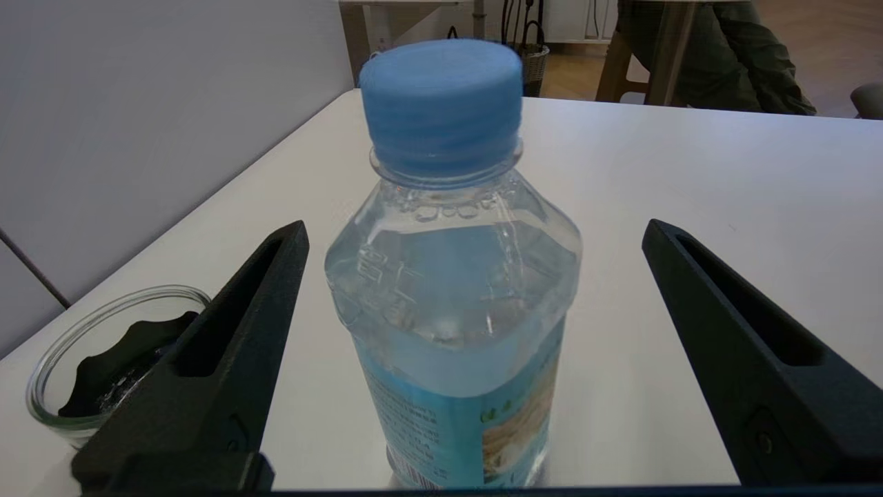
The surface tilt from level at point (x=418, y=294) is 54°.
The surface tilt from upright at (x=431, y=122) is 2°.
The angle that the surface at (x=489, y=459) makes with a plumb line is 1°.
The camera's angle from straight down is 51°.
